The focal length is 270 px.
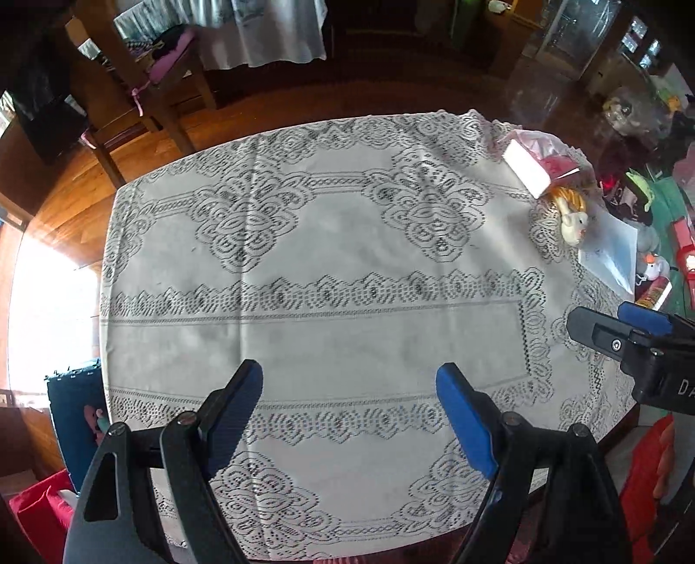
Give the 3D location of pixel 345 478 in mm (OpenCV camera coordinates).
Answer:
(-2, 191, 225)

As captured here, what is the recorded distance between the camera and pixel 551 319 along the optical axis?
0.875 feet

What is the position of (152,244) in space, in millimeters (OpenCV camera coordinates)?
(-261, -65, 282)

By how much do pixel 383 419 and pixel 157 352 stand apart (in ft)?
0.870

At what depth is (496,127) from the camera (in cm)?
34.5

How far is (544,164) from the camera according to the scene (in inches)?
10.22

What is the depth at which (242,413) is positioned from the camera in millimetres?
91

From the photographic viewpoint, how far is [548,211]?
1.005 feet

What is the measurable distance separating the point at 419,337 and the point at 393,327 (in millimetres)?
30

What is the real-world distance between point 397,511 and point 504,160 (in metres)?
0.497

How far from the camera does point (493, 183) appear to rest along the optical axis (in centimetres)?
31.0

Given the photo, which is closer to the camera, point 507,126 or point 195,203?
point 195,203

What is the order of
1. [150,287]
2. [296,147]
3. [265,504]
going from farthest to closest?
[296,147]
[150,287]
[265,504]

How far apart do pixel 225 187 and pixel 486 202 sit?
341mm

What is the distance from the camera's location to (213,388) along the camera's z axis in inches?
9.63

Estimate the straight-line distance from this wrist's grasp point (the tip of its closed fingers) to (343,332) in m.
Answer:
0.131

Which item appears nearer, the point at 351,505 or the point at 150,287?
the point at 351,505

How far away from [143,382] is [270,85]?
1.322 m

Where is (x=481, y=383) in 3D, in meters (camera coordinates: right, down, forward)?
(0.145, 0.098, 0.249)

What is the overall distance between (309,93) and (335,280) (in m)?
1.158

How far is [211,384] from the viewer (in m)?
0.246

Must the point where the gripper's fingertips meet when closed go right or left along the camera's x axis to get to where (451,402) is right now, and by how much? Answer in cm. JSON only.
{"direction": "right", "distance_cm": 4.3}

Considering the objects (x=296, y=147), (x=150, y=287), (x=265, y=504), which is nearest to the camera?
(x=265, y=504)

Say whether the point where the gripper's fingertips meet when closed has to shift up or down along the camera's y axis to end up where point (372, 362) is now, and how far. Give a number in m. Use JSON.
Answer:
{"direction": "down", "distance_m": 0.034}

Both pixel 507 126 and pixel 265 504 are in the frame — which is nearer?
pixel 265 504

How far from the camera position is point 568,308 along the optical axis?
0.270 metres

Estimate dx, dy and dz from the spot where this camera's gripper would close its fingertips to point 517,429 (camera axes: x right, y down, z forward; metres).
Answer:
(0.056, 0.010, -0.065)
